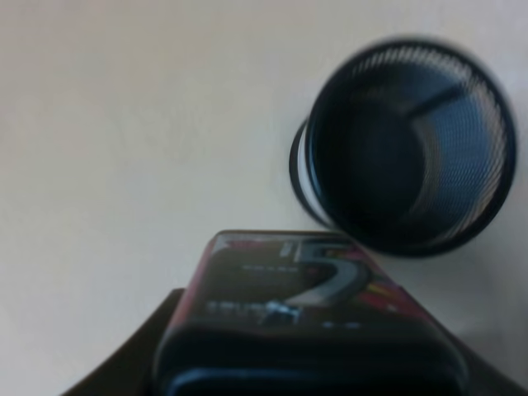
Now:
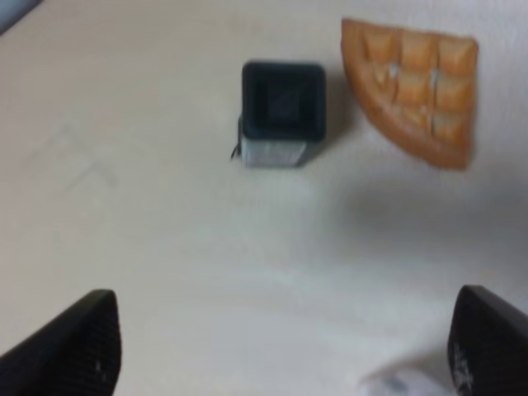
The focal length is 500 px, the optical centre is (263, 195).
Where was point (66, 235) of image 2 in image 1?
out of view
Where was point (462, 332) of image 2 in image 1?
on the gripper
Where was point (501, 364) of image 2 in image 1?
on the gripper
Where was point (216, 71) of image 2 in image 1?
out of view
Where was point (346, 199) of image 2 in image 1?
out of view
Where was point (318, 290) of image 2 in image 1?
out of view
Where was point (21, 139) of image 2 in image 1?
out of view
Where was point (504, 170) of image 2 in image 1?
out of view
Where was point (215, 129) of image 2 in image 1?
out of view
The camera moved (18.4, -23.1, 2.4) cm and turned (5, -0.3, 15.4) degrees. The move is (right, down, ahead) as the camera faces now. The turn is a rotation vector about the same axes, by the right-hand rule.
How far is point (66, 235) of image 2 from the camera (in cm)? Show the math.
In image 1: out of view, so can't triangulate
Depth ≈ 31.3 cm
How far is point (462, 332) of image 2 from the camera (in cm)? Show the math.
In image 1: it moves with the camera, so can't triangulate
Depth ≈ 10.5 cm
